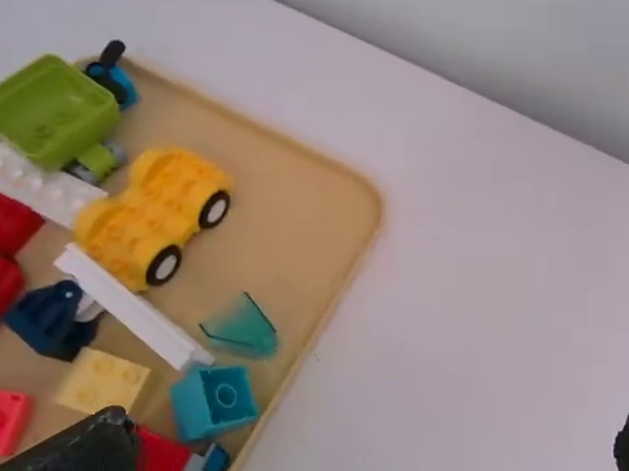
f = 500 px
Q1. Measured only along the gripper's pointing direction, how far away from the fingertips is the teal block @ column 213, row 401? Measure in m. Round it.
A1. Something like 0.14 m.

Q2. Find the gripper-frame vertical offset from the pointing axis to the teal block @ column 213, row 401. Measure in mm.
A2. Move the gripper 116 mm down.

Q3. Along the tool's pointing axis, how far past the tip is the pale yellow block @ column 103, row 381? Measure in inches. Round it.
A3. It's 6 in.

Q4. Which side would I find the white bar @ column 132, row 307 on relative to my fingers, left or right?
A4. Left, judging by the image.

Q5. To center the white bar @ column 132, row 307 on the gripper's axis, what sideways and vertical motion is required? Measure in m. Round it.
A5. You'd move 0.13 m left and 0.07 m down.

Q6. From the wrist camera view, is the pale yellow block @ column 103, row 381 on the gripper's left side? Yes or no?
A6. Yes.

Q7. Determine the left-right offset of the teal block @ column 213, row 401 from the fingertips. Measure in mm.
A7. Around 86 mm left.

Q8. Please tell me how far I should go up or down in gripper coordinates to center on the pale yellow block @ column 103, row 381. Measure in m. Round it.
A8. You'd move 0.11 m down.

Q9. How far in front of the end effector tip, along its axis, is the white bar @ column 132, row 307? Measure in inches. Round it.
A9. 6 in.

